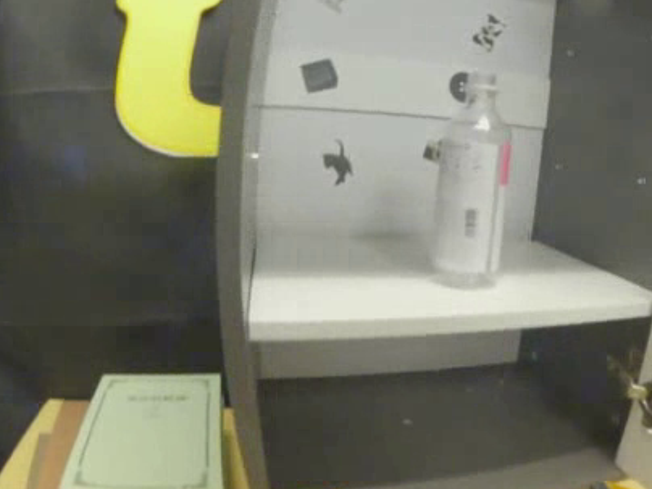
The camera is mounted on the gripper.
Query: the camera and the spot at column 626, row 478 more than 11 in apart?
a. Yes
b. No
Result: a
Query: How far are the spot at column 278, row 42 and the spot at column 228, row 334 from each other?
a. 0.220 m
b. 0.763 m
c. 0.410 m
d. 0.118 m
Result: c
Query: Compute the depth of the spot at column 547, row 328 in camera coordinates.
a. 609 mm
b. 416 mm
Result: a
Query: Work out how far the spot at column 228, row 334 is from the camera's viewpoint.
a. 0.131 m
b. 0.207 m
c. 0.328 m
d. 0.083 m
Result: c
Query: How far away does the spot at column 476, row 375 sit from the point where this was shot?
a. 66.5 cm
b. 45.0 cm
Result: a
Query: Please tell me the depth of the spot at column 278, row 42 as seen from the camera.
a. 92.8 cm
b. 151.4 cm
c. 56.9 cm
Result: c
